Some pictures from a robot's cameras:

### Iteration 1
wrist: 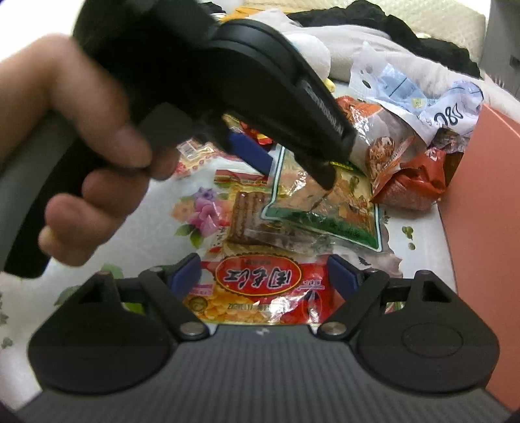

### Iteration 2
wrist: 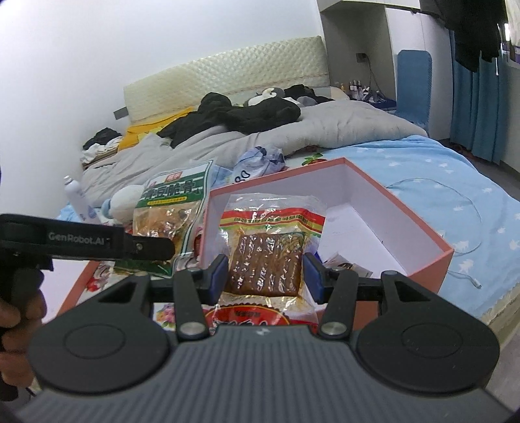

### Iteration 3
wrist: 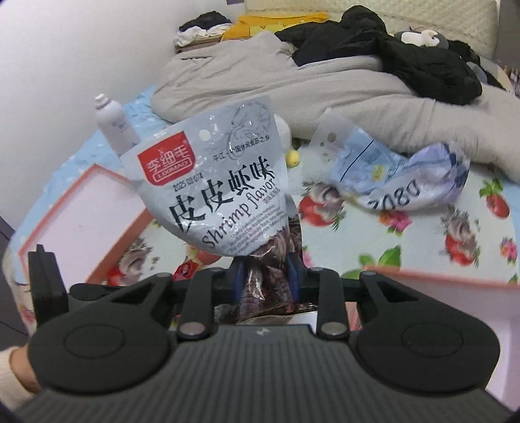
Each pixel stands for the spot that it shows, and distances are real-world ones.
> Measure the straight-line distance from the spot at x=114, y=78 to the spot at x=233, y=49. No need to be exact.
89 cm
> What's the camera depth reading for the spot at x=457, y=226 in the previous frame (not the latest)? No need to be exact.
39 cm
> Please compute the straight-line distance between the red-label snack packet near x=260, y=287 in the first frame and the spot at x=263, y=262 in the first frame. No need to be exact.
2 cm
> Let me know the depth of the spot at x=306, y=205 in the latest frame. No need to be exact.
40 cm
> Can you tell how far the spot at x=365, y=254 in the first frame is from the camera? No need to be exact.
17 cm
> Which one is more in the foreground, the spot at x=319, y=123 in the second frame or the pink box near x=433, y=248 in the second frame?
the pink box near x=433, y=248 in the second frame
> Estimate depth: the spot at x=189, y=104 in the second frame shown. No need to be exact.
191 cm
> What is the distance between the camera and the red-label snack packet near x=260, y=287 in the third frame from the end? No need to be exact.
15 cm
